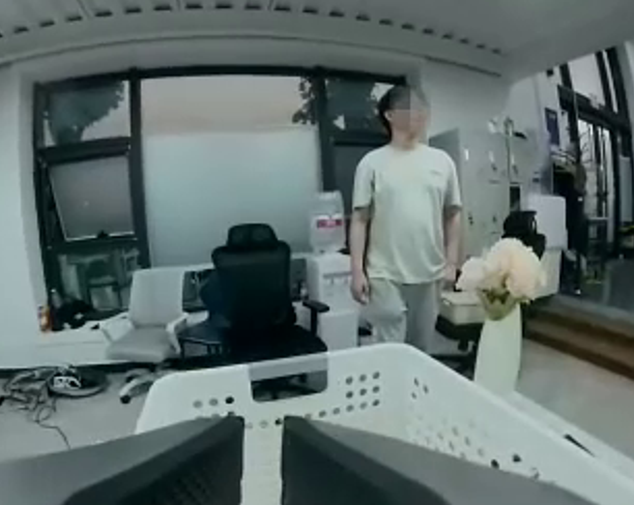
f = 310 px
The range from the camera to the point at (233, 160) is 2.7m.
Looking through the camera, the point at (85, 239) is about 2.3m away.
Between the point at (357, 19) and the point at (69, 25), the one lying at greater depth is the point at (357, 19).
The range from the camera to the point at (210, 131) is 2.6m.
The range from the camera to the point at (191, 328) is 2.1m.
